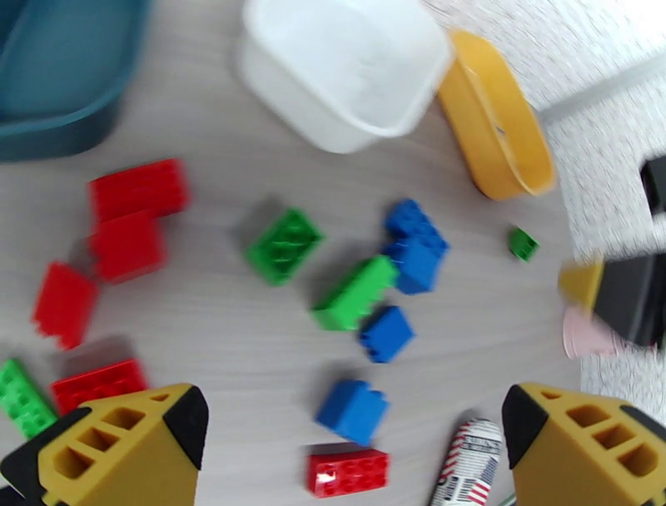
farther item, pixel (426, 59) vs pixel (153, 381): pixel (426, 59)
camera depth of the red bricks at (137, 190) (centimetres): 18.4
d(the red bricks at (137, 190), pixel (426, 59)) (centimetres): 33.3
